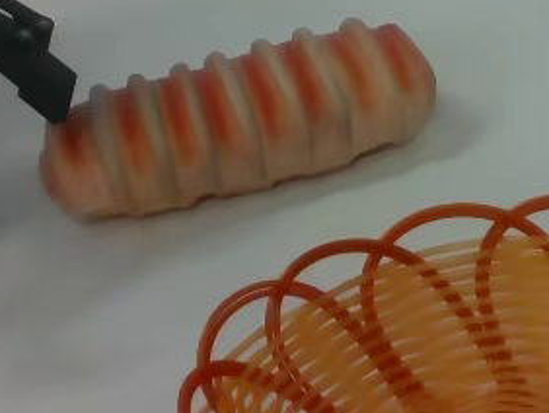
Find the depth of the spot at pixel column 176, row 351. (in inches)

14.2 inches.

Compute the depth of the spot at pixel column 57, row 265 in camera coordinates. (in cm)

41.1 centimeters.

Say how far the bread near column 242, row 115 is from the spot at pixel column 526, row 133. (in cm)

10.6 centimeters.

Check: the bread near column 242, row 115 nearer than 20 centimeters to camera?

Nope.

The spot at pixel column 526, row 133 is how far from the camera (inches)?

17.0 inches.

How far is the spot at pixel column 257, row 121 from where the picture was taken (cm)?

41.7 centimeters.

